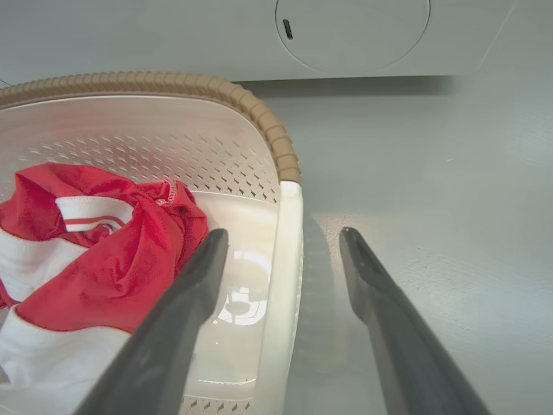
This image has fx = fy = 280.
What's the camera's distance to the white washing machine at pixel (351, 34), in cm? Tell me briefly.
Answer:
Roughly 23.6 cm.
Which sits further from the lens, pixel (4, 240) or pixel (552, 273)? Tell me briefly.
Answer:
Pixel (552, 273) is the farther one.
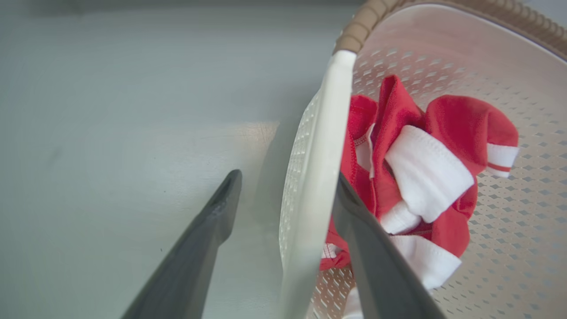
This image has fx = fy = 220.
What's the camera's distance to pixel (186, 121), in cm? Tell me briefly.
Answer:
Roughly 20.4 cm.
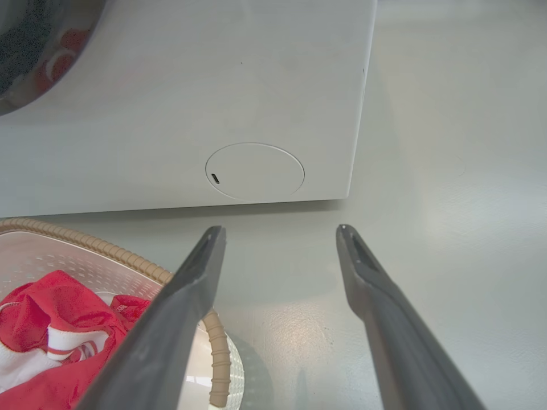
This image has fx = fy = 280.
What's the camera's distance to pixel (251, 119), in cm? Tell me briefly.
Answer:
Roughly 27.3 cm.
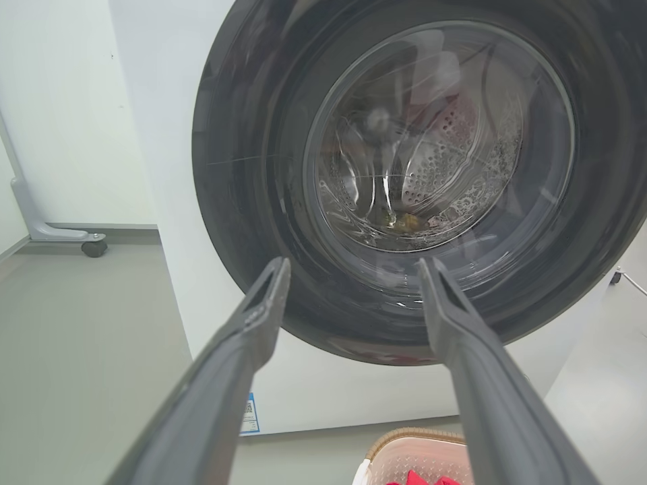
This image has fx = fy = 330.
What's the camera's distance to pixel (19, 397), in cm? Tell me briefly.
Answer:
Roughly 55.2 cm.
